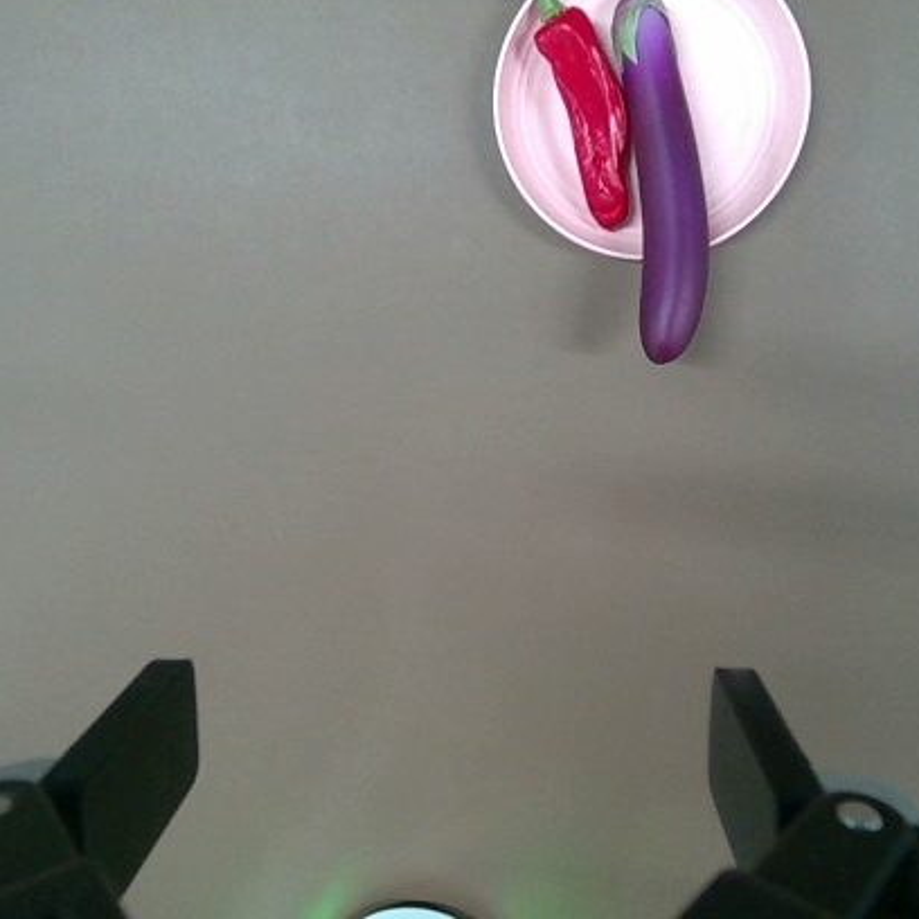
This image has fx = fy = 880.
* **the chili forward offset from the fingertips along the gripper's axis (meters):** 0.393
* **hand lateral shift for the eggplant (meters; count right as positive):** 0.104
* **the eggplant offset from the gripper tips along pointing direction (meters):** 0.372
